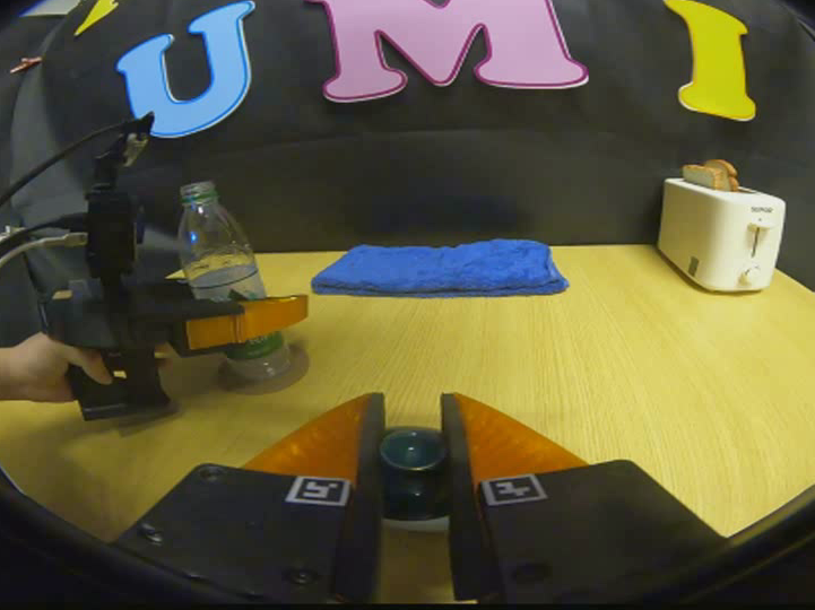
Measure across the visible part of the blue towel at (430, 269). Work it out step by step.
Real span ≈ 37.9 cm
Opposite edges: (320, 273), (553, 266)
Span in pixels = √((553 − 320)² + (273 − 266)²) = 233 px
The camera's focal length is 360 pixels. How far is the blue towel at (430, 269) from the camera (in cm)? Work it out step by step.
Distance = focal length × real span / span in pixels = 360 × 37.9 / 233 = 58.6 cm
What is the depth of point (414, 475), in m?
0.096
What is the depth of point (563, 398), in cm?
28.0
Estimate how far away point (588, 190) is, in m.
0.566
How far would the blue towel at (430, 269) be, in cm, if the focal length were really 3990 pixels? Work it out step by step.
Distance = focal length × real span / span in pixels = 3990 × 37.9 / 233 = 649.0 cm
